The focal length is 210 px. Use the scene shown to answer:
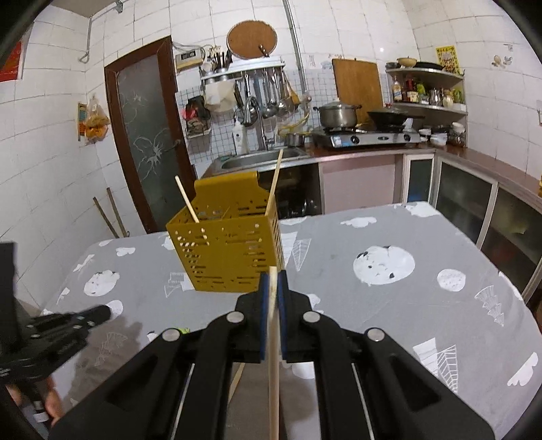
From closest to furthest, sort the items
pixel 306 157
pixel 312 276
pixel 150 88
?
pixel 312 276 < pixel 306 157 < pixel 150 88

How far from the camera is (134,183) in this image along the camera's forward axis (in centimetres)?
149.2

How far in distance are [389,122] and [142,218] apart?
213.8 cm

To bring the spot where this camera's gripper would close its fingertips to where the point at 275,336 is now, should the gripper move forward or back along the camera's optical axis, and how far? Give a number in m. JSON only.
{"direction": "back", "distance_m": 0.028}

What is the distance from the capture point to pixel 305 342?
66mm

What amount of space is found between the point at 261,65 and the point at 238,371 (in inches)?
62.47

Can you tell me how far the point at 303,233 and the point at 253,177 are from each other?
0.566ft

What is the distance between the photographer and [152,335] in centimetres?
24.5

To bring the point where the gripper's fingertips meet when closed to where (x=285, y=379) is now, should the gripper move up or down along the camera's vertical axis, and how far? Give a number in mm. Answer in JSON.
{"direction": "down", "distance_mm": 136}

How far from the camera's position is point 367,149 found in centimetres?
105.2

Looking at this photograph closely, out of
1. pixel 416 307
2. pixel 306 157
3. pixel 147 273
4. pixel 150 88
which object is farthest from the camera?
pixel 150 88

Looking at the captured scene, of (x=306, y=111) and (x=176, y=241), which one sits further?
(x=306, y=111)

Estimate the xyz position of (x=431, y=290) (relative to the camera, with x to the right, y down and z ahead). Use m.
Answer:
(0.239, 0.103, 0.233)

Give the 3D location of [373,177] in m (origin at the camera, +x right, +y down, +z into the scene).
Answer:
(0.623, -0.273, 1.159)

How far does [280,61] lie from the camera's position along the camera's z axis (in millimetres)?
1170

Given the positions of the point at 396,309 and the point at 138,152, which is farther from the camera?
the point at 138,152

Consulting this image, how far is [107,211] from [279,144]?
1563 millimetres

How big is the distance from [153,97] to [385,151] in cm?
166.4

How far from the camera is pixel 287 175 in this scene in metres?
1.122

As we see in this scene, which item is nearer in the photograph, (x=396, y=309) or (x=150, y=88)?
(x=396, y=309)

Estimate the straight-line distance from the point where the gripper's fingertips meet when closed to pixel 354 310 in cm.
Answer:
18.0

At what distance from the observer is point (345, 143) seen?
1.048 meters

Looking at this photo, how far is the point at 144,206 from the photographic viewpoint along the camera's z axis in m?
1.598

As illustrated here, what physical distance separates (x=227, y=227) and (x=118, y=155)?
5.712ft

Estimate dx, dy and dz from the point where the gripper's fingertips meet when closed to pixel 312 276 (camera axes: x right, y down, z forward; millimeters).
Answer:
(63, 49, 189)

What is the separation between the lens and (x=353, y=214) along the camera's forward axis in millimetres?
450

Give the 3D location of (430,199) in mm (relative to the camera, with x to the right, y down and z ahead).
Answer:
(1174, -168, 1214)
